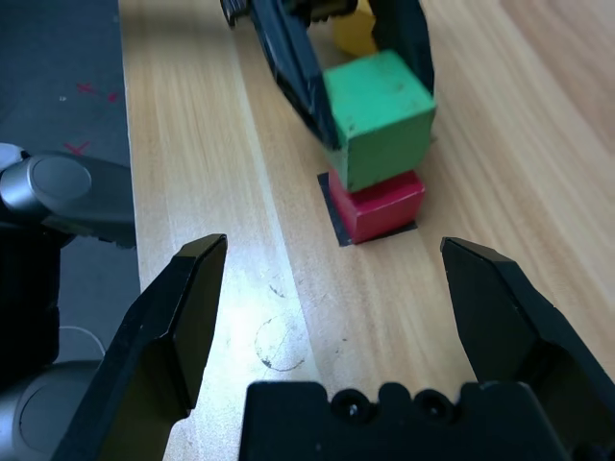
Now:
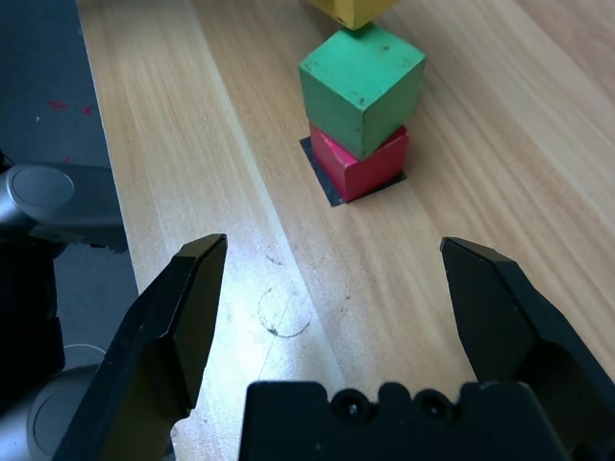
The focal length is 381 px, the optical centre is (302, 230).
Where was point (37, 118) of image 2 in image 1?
[62, 98]
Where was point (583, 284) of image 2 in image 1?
hidden
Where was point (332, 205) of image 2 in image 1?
[341, 244]
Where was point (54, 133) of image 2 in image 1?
[77, 116]
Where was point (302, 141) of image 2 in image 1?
[319, 176]
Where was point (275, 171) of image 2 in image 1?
[289, 202]
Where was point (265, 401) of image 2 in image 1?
on the gripper
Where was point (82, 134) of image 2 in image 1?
[103, 121]
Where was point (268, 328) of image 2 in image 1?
[263, 360]
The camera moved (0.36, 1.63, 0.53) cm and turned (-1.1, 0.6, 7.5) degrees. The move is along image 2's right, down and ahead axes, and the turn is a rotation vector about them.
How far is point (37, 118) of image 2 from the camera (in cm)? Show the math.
Same point in image 1: (62, 98)
Lens distortion: small
With the camera's turn undone = (62, 98) rotated by (1.1, -0.6, -7.5) degrees = (39, 122)
Disparity in y = 122 - 118 = 4 px, too small to triangulate
Depth ~ 120.1 cm
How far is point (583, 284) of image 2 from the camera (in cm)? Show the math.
Same point in image 1: hidden, so can't triangulate
Depth ~ 19.2 cm
